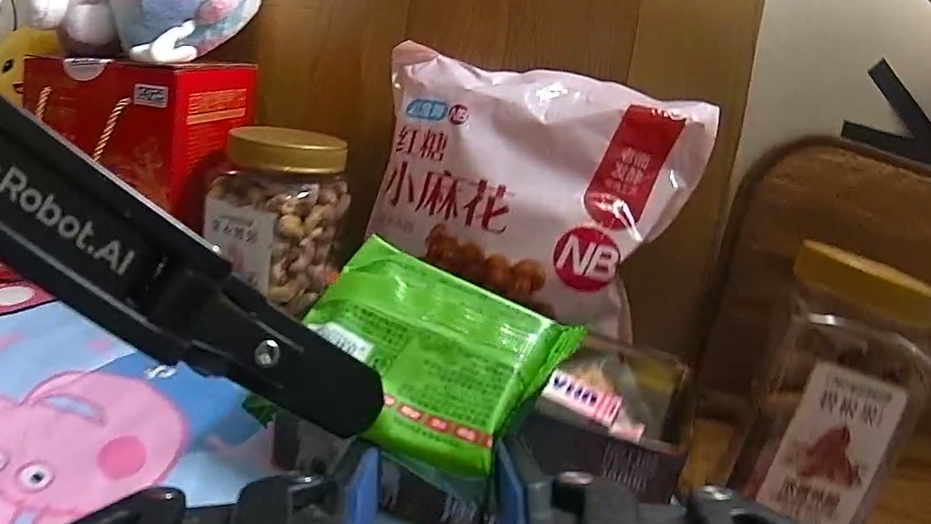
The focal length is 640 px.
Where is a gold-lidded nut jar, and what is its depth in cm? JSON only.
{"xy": [278, 208], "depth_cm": 42.2}
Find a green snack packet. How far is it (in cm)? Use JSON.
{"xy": [457, 355], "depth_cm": 15.2}
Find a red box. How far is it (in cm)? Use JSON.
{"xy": [160, 124], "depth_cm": 42.3}
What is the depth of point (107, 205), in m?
0.075
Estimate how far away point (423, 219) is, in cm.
43.5
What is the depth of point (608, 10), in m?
0.413
